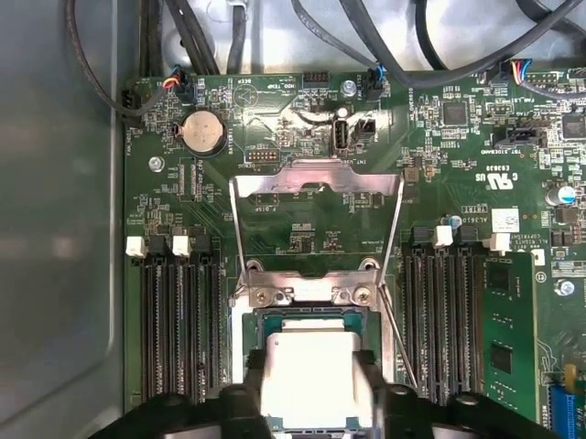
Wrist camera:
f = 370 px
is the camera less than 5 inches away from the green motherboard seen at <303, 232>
No

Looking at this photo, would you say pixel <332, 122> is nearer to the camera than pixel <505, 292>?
No

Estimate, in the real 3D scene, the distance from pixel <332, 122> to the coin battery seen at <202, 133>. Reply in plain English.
The distance is about 2.5 inches.

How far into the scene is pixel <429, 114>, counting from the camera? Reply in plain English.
Looks like 7.0 inches.

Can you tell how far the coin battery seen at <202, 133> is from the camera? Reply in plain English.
6.8 inches or so.

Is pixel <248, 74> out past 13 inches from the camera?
No

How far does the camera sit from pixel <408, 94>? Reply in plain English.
Close to 7.0 inches.

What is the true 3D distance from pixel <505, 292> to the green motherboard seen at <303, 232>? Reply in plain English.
The distance is about 3.6 inches.

